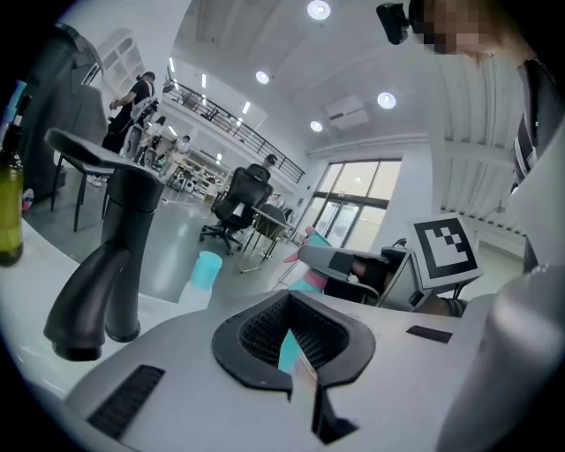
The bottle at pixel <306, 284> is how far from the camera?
Looking through the camera, the bottle at pixel <306, 284> is about 0.5 ft away.
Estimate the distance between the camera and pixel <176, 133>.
Relative to the camera, pixel <176, 133> sits at a depth of 12.8 ft.
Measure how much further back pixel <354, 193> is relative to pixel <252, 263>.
Along the optical axis, pixel <354, 193> lies beyond pixel <252, 263> by 8.9 ft.
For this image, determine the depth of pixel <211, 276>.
The picture puts pixel <211, 276> at a depth of 0.4 ft.
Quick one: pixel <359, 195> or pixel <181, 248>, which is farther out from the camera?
Between pixel <359, 195> and pixel <181, 248>, the one that lies farther from the camera is pixel <359, 195>.
